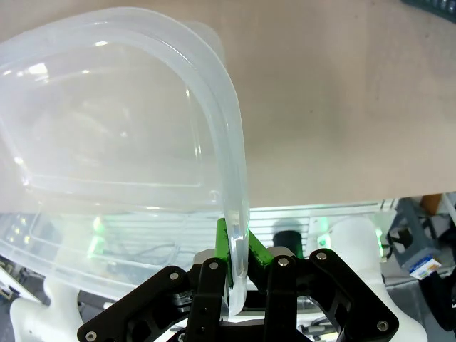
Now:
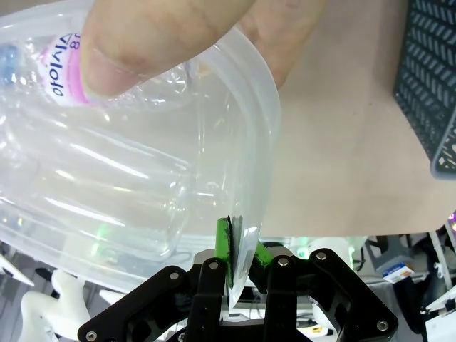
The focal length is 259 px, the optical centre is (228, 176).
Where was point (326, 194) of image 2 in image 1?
[345, 135]
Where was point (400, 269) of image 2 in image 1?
[427, 263]
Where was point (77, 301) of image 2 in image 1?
[70, 311]
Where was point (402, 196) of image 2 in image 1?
[434, 135]
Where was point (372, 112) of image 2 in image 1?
[379, 15]
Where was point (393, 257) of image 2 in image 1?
[419, 250]
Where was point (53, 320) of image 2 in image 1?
[44, 334]
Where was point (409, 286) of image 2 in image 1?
[436, 281]
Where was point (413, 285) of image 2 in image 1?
[440, 280]
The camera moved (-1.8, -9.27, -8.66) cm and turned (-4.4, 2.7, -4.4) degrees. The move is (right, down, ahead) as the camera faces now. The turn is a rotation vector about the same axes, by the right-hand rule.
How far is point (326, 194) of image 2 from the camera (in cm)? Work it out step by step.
Same point in image 1: (345, 135)
Lens distortion: too large to triangulate
Depth by eye ≈ 39.2 cm
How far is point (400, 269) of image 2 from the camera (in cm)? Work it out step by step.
Same point in image 1: (427, 263)
Lens distortion: too large to triangulate
Depth by eye ≈ 139.7 cm
